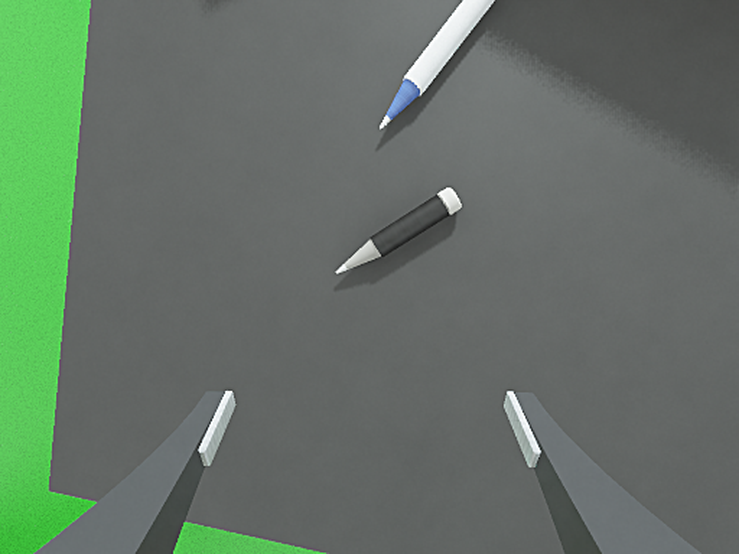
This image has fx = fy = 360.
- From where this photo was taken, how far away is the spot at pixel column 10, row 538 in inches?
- around 47.3 inches
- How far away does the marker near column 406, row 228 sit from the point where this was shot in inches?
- around 8.6 inches
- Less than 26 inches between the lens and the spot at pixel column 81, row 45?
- no
